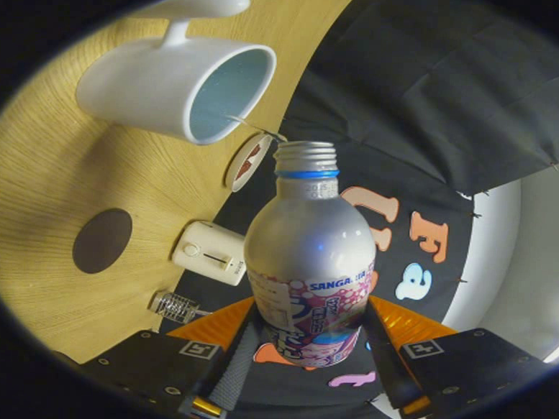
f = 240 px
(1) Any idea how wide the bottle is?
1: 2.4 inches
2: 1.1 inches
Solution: 1: 2.4 inches
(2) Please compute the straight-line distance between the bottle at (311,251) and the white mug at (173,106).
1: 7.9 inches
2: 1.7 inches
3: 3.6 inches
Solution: 3: 3.6 inches
